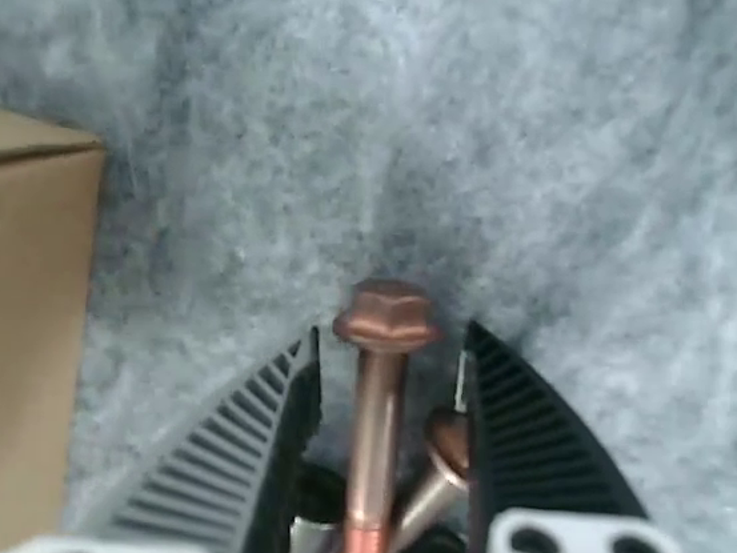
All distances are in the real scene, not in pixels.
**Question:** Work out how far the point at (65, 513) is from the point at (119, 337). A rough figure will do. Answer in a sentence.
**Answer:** distance from the point at (65, 513) to the point at (119, 337) is roughly 5 cm

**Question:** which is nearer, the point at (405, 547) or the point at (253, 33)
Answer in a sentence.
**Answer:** Looking at the point at (405, 547) and the point at (253, 33), what sits nearer the lens is the point at (253, 33).

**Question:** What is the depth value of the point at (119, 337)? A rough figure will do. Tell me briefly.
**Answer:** The depth of the point at (119, 337) is 13 cm.

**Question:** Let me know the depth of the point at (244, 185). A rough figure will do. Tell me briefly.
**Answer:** The depth of the point at (244, 185) is 11 cm.

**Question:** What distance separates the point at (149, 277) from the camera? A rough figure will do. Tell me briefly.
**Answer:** The depth of the point at (149, 277) is 12 cm.

